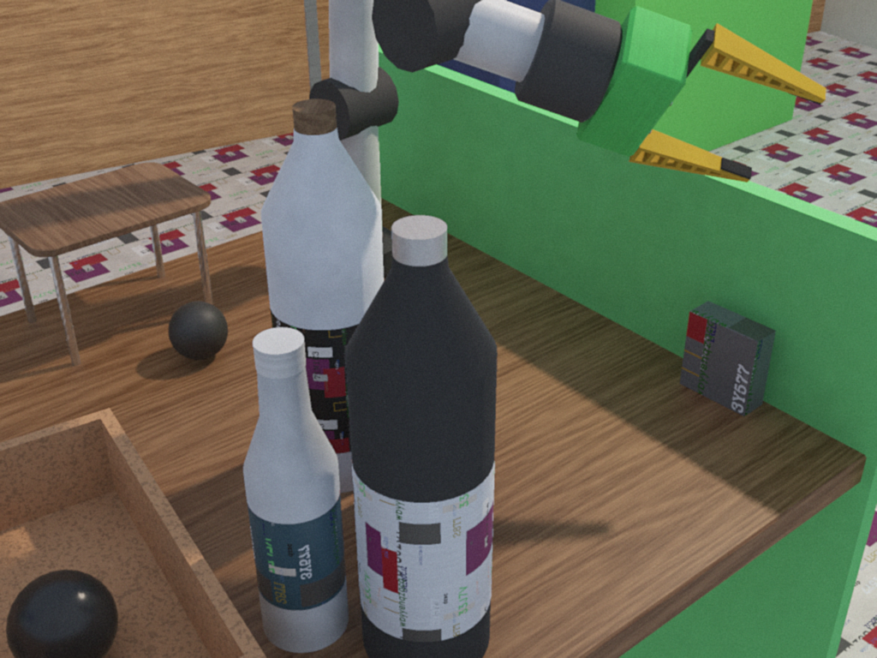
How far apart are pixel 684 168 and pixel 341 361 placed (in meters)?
0.303

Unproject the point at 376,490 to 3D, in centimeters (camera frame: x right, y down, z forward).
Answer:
(-3.7, 9.5, 62.8)

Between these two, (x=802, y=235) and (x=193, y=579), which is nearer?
(x=193, y=579)

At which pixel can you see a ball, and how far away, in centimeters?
(198,330), 100.3 centimeters

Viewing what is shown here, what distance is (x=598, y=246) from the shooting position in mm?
1077

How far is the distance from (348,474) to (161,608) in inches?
7.10

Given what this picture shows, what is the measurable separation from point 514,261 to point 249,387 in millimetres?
352

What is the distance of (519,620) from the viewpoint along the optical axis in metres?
0.748

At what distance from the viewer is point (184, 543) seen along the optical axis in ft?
2.323

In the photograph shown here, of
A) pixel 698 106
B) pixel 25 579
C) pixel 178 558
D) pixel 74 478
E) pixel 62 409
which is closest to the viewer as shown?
pixel 178 558

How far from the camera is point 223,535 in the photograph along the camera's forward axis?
0.825 metres

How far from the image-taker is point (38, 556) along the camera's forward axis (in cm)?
80.2

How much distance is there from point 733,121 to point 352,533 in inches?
101.30

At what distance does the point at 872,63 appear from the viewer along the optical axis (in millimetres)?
3786

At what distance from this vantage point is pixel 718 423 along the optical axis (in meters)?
0.945

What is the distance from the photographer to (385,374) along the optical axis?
1.915 feet

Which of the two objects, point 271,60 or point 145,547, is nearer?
point 145,547

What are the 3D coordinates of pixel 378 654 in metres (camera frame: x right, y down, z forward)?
(-0.040, 0.215, 0.704)
